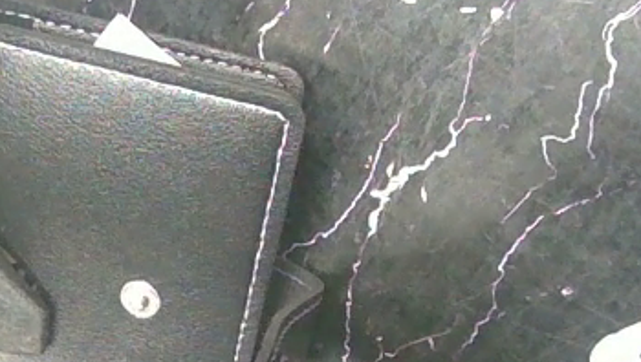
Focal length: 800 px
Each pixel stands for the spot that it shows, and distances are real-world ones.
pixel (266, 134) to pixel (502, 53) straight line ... 5 cm
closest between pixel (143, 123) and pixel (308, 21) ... pixel (143, 123)
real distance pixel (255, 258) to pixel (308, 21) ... 5 cm
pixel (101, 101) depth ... 15 cm
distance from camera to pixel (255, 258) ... 15 cm
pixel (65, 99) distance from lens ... 15 cm
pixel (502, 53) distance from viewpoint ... 15 cm
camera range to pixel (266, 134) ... 14 cm
